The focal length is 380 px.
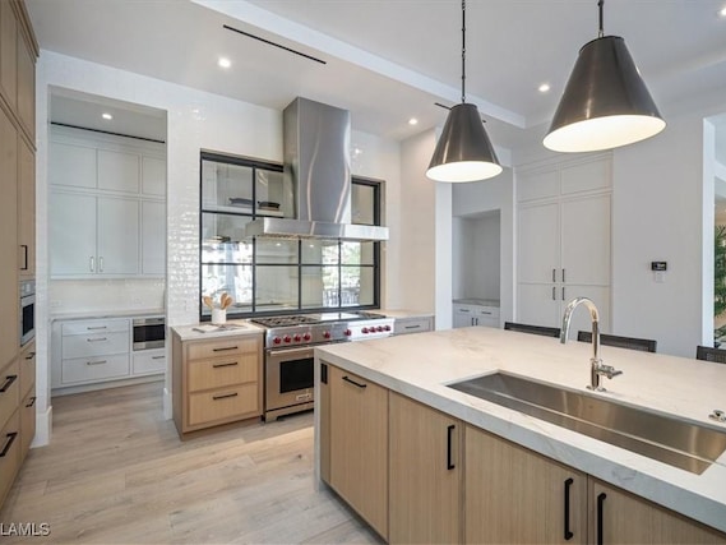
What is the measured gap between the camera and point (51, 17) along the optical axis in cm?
241

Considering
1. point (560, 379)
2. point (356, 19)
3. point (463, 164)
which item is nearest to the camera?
point (560, 379)

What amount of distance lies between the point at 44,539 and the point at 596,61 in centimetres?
314

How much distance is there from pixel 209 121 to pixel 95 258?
2237 mm

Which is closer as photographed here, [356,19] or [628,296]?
[356,19]

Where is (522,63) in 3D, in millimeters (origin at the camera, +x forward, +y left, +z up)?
(3091, -1314, 1721)

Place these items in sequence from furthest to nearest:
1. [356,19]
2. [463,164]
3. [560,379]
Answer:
[356,19] → [463,164] → [560,379]

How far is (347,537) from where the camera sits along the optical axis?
1.83 metres

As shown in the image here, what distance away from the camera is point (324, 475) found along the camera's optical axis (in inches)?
83.6

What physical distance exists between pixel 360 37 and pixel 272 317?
2.58m

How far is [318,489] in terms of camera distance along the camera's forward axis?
7.21 feet

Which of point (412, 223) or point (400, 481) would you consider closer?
point (400, 481)

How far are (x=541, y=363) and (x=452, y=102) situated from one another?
268 centimetres

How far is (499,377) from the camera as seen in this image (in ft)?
5.45

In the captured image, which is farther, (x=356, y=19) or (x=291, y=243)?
(x=291, y=243)

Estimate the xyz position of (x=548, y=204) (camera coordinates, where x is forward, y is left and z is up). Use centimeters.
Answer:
(454, -224, 82)

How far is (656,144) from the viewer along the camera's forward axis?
11.5 feet

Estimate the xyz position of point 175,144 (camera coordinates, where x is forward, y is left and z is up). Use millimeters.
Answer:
(3270, 1602, 1090)

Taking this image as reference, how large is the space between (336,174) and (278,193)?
696 millimetres

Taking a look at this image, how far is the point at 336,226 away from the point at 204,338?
1.52 m

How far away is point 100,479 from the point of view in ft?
7.80

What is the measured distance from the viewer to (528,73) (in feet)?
10.6

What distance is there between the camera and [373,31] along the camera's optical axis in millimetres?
2695
